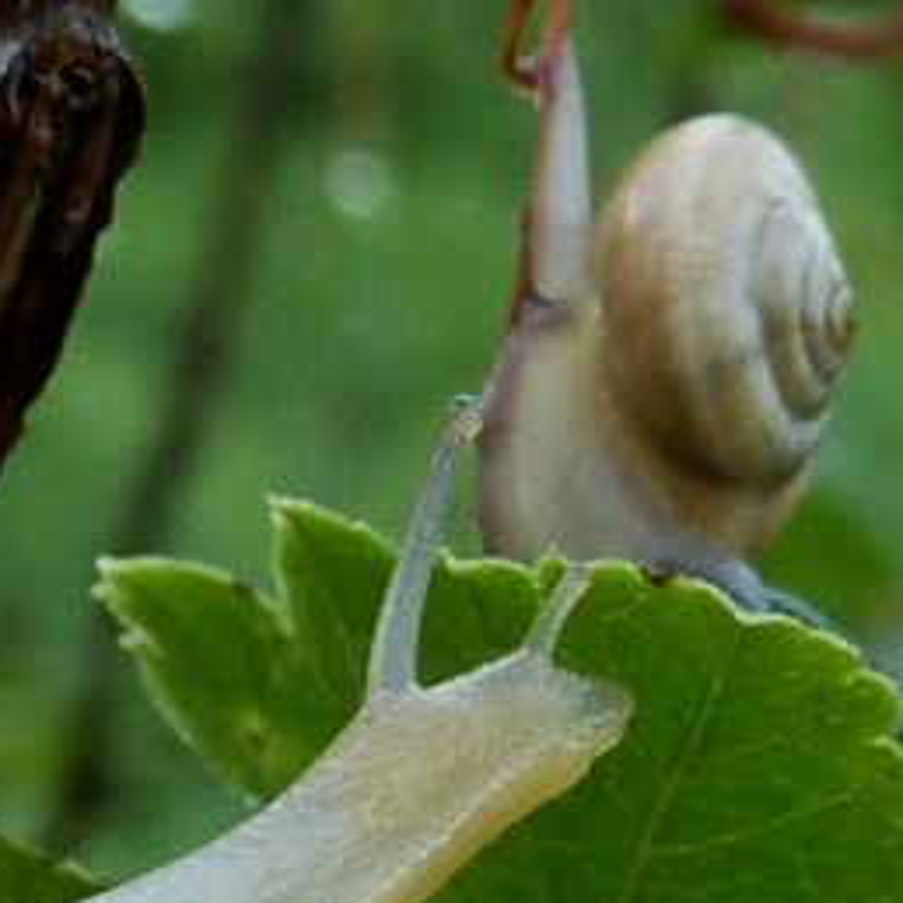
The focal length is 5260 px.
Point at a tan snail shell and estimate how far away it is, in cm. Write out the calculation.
Location: (670, 358)
Endpoints: (586, 554), (768, 131)
Size in the image = √((768 - 586)² + (554 - 131)²) = 460 px
Actual size ≈ 1.2 cm
Distance from the camera = focal length × actual size / size in the image = 5260 × 1.2 / 460 = 13.7 cm
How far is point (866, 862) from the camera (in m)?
0.130
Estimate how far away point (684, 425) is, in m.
0.134
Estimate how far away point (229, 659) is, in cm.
13.7
